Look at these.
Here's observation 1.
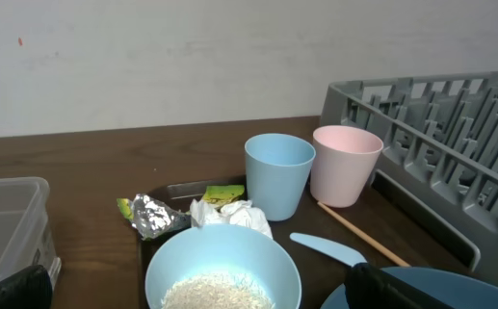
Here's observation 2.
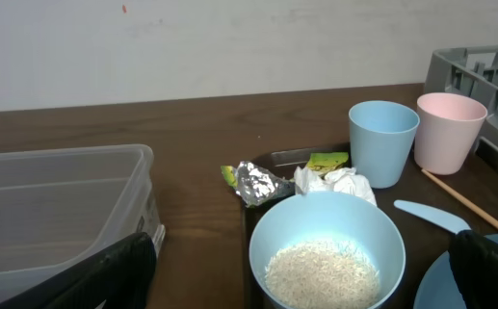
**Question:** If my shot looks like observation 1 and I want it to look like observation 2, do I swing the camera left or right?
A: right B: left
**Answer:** B: left

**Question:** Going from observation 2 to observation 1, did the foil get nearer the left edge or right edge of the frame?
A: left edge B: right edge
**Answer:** A: left edge

